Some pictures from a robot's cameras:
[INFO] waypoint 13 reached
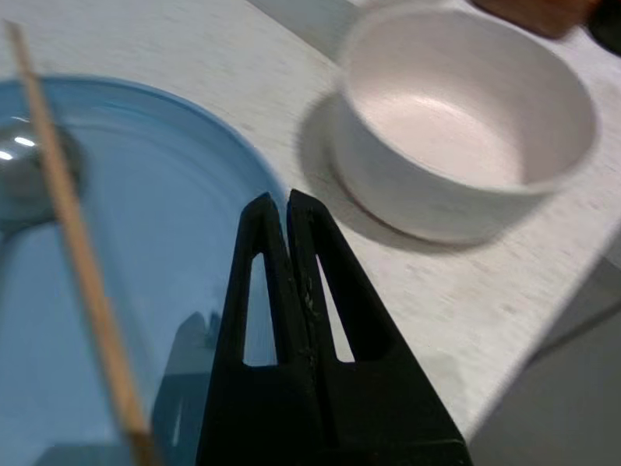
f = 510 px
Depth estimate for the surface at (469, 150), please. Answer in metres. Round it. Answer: 0.27
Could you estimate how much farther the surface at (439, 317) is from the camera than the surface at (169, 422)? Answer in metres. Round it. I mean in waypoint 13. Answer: 0.05
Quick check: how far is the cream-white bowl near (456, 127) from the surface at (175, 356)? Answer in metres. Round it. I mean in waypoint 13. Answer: 0.19
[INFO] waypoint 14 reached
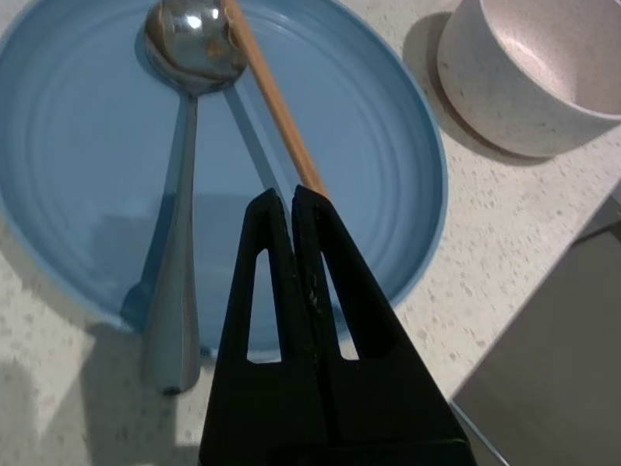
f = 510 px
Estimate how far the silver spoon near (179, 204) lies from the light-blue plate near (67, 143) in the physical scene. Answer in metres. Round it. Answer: 0.05
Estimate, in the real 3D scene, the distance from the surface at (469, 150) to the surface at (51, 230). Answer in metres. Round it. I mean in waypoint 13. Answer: 0.20
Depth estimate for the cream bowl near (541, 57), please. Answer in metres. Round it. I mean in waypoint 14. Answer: 0.34
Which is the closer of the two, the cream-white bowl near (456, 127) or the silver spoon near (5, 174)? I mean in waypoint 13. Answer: silver spoon
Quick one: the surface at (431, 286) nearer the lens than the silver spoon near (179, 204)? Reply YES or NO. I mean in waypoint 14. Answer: NO
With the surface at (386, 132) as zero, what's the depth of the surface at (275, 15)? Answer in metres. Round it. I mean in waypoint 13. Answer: 0.04
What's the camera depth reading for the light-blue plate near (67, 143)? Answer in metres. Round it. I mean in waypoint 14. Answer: 0.21
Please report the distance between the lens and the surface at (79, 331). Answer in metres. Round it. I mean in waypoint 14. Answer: 0.18
